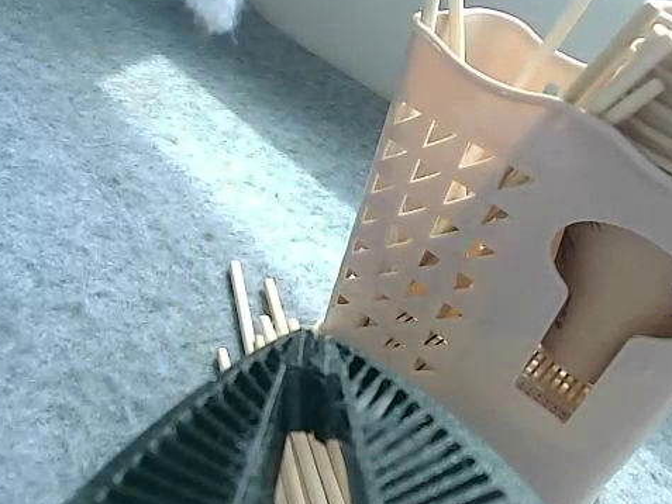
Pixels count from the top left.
Question: Seen from the camera, which is farther off, the point at column 255, row 449 or the point at column 78, row 65?
Answer: The point at column 78, row 65

Question: Which of the point at column 371, row 248 and the point at column 613, row 276 is the camera farther from?
Answer: The point at column 371, row 248

Question: Which is closer to where the photo was taken from, the point at column 351, row 55 or the point at column 571, row 490?
Answer: The point at column 571, row 490

